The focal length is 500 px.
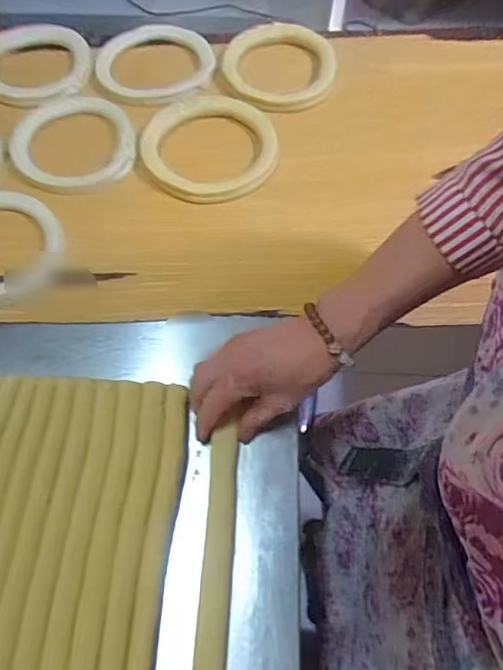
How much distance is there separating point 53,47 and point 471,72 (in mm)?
572

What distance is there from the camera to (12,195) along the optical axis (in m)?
0.545

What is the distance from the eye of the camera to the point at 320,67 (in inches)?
25.49

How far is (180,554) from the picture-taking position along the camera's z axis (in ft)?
1.303

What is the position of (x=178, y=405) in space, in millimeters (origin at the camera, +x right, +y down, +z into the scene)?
(-63, 61, 428)

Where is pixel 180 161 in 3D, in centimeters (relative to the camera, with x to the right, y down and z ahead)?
(-8.2, -20.1, 56.7)

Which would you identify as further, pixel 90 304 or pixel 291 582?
pixel 90 304

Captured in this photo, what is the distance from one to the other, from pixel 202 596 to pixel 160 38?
2.203 feet

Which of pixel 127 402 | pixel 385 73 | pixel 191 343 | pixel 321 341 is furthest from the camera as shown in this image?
pixel 385 73

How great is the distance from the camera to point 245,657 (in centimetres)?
36.4

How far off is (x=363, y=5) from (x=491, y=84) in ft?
6.752

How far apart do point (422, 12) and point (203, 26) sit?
3.399ft

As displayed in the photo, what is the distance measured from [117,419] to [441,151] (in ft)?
1.610

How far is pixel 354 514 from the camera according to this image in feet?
1.607

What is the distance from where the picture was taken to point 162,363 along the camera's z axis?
1.552 ft

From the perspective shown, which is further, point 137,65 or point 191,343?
point 137,65

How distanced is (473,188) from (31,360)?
402 millimetres

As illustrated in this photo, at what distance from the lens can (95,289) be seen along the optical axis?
496 millimetres

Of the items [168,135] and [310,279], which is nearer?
[310,279]

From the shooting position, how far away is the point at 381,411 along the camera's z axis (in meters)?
0.473

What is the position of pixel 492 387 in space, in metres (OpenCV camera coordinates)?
(0.086, 0.019, 0.179)

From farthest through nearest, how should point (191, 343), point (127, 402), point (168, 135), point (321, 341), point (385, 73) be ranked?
point (385, 73) > point (168, 135) > point (191, 343) > point (127, 402) > point (321, 341)

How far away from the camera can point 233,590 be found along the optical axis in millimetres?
383
